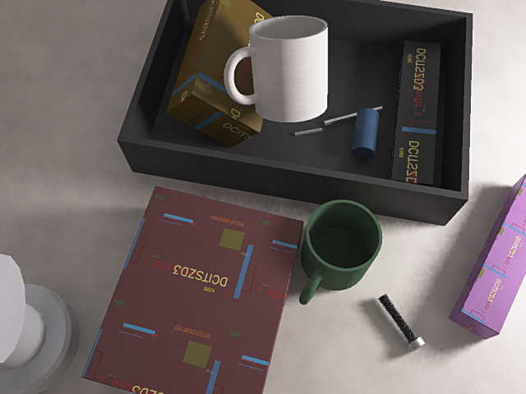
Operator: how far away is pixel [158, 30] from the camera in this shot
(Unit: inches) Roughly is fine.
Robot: 24 in.
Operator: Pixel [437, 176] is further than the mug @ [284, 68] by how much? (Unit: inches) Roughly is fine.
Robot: 4 in behind.
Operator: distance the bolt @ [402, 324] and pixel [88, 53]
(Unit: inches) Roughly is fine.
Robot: roughly 21 in
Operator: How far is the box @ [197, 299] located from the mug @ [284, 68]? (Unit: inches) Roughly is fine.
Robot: Just about 10 in.
